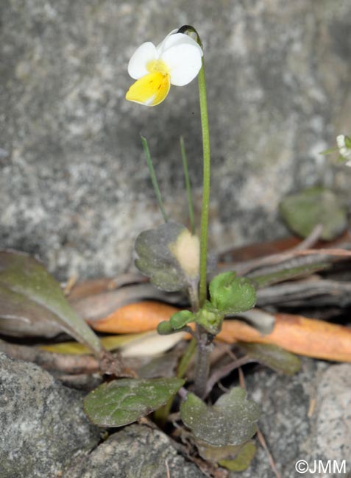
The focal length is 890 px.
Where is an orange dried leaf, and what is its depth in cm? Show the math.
Position in the image: (135, 318)
Edge pixels: (92, 326), (178, 309)
Apparent span = √((178 - 92)² + (326 - 309)²) = 88 px
Real span ≈ 1.7 cm
Distance from the camera = focal length × real span / apparent span = 890 × 1.7 / 88 = 17.2 cm
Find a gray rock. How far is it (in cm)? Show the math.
Position in the image: (135, 457)
Edge pixels: (67, 473), (193, 465)
Apparent span = √((193 - 67)² + (473 - 465)²) = 126 px
Real span ≈ 2.0 cm
Distance from the camera = focal length × real span / apparent span = 890 × 2.0 / 126 = 14.1 cm
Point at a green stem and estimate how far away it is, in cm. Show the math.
Position in the image: (205, 184)
Edge pixels: (201, 305), (203, 60)
Apparent span = √((203 - 201)² + (305 - 60)²) = 245 px
Real span ≈ 3.9 cm
Distance from the camera = focal length × real span / apparent span = 890 × 3.9 / 245 = 14.2 cm
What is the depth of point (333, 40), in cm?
20.8
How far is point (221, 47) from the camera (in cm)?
19.4
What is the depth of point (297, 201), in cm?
20.0
